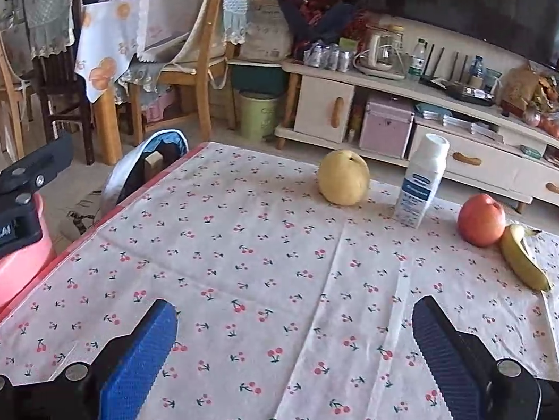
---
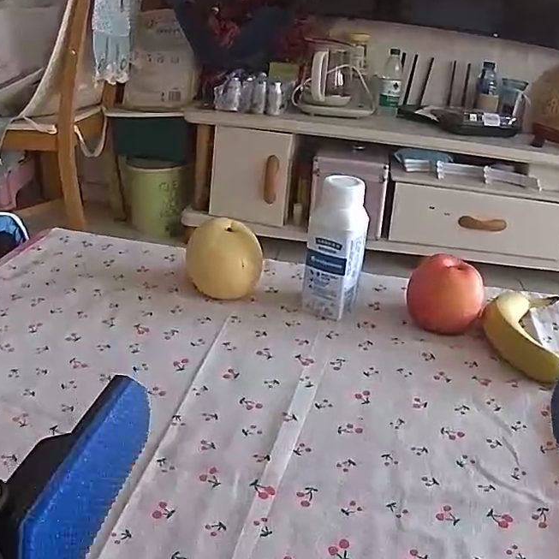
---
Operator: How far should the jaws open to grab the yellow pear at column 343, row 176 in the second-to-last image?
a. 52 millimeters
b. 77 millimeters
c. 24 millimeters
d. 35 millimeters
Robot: b. 77 millimeters
